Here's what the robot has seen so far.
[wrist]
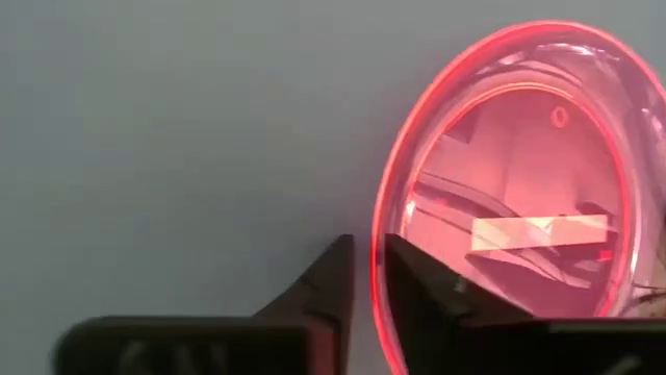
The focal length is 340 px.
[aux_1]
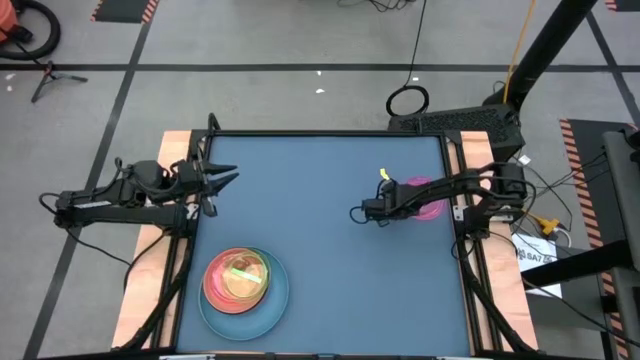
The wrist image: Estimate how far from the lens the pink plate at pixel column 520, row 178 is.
~0.126 m
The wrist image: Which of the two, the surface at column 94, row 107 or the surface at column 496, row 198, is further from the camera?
the surface at column 496, row 198
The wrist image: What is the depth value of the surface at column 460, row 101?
~0.114 m
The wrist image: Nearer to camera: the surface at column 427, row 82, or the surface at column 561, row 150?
the surface at column 427, row 82
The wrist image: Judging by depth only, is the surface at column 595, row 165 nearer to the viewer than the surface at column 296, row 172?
nope
